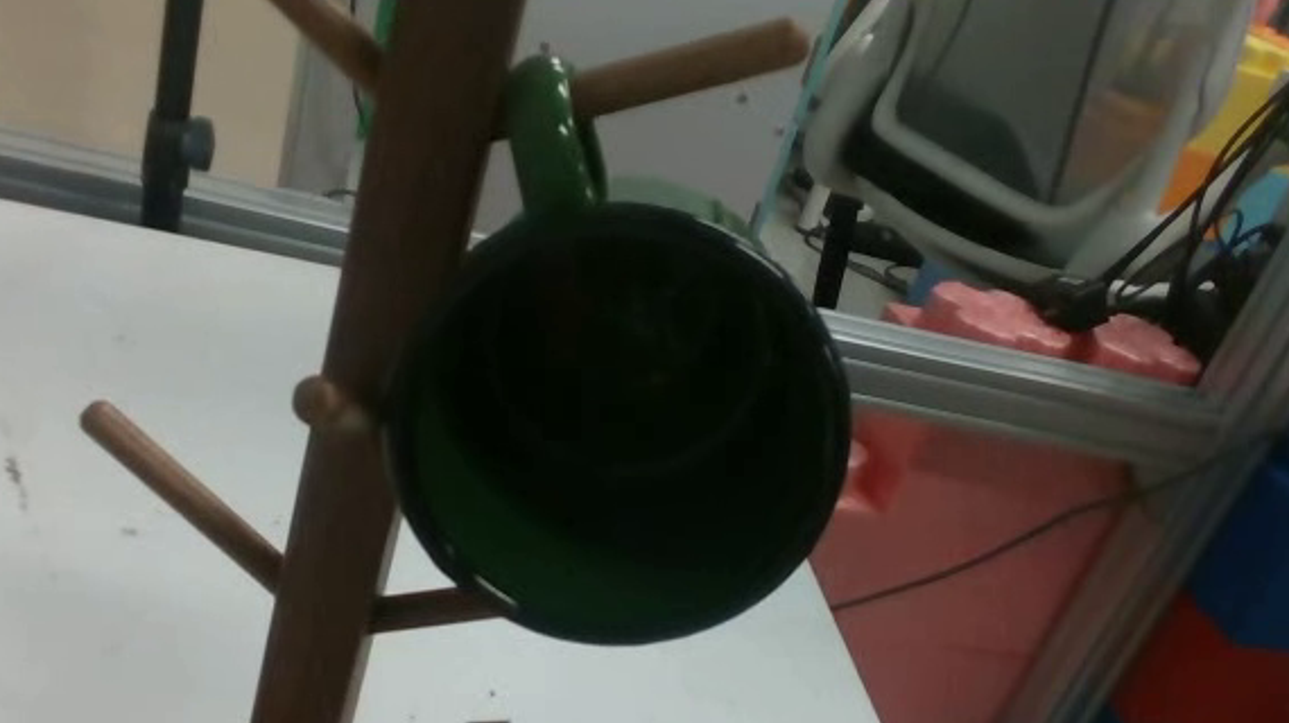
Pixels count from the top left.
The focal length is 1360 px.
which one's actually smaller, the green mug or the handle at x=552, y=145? the handle
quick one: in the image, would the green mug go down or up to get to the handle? up
